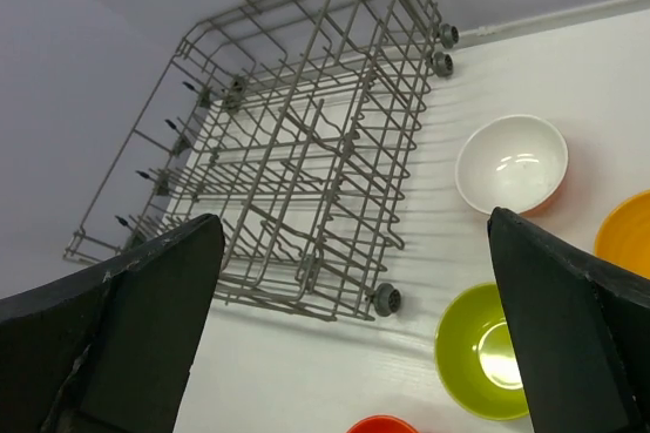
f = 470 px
Operator: Operator check: the lime green bowl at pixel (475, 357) left or right of TCP?
Robot: Right
Operator: What distance separates the lime green bowl from the camera?
Robot: About 17.4 inches
